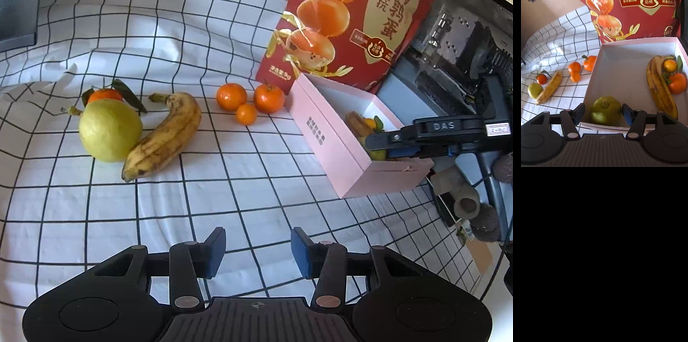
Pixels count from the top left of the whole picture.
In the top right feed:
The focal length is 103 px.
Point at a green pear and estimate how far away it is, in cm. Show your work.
Pixel: (606, 109)
Edges: (604, 125), (607, 96)
Apparent span = sqrt((607 - 604)^2 + (125 - 96)^2) = 29 px
Physical span: about 3.9 cm
Distance from the camera = focal length * physical span / apparent span = 103 * 3.9 / 29 = 13.9 cm
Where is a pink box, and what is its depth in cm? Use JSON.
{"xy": [683, 55], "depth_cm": 15.5}
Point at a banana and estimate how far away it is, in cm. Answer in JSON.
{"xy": [659, 87], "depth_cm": 16.7}
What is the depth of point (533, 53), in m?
0.443
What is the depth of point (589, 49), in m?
0.360
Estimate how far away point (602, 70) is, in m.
0.238
